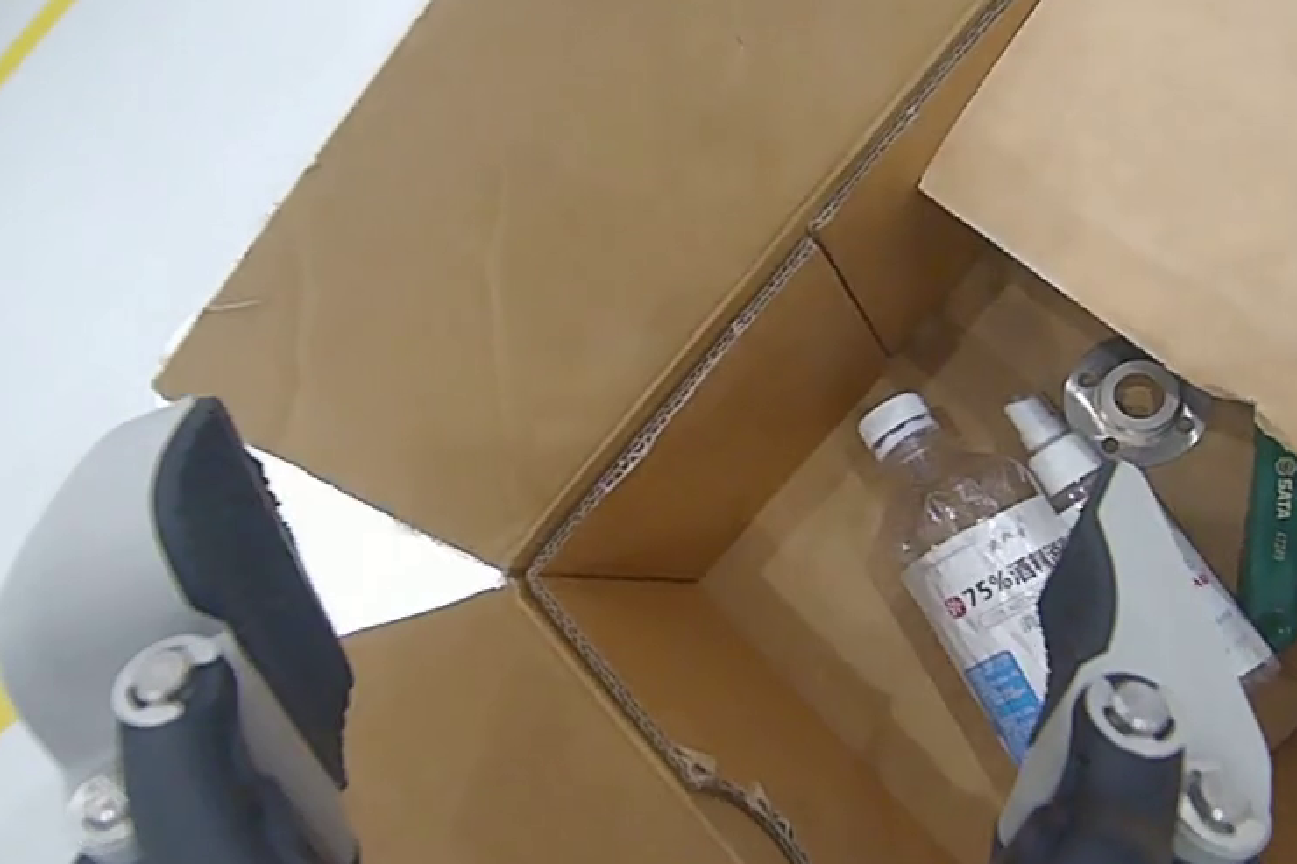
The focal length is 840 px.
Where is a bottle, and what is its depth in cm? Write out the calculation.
Location: (975, 538)
Edge pixels: (915, 604), (1059, 514)
Size in pixels = √((1059 − 915)² + (604 − 514)²) = 170 px
Real size ≈ 6.4 cm
Depth = focal length × real size / size in pixels = 840 × 6.4 / 170 = 31.6 cm
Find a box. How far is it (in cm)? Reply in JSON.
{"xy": [843, 70], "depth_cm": 24.2}
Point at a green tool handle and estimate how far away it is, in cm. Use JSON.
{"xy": [1271, 572], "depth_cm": 30.6}
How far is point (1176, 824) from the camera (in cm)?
7.4
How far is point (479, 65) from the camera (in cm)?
20.9
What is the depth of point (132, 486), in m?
0.09
